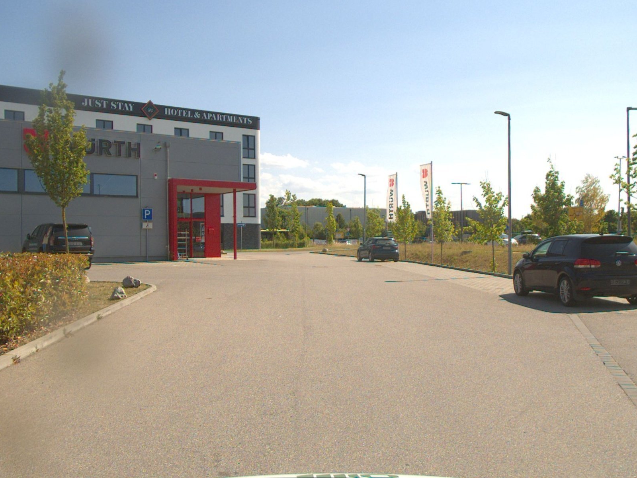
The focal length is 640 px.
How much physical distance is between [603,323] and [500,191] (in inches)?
1069

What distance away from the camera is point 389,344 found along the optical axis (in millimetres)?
9065

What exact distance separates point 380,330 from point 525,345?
2.31 m

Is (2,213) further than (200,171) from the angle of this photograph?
No

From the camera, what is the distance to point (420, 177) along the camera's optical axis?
161 ft

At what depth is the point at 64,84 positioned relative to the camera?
18.3m

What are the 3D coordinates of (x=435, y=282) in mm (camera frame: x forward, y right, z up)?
(20491, 3724, -1307)

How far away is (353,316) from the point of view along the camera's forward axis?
11984 mm

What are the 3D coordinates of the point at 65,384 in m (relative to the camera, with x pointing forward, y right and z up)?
(6.60, -2.60, -1.42)

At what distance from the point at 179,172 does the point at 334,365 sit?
99.3 ft

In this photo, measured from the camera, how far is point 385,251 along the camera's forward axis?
124 ft

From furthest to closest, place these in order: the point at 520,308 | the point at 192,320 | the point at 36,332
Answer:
the point at 520,308
the point at 192,320
the point at 36,332

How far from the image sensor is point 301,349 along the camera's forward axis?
8.64 m

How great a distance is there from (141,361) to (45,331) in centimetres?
257

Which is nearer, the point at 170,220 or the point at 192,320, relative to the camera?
the point at 192,320

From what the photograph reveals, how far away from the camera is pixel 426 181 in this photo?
4840 centimetres

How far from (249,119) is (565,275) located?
203 feet

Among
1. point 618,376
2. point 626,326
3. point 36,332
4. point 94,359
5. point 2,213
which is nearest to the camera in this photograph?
point 618,376

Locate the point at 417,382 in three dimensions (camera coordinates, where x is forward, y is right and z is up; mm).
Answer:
(6715, 1029, -1427)

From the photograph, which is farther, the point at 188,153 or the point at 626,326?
the point at 188,153

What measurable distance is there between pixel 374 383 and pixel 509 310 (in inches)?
273

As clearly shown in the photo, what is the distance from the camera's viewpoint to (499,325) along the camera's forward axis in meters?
11.0

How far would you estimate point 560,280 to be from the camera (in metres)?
14.2
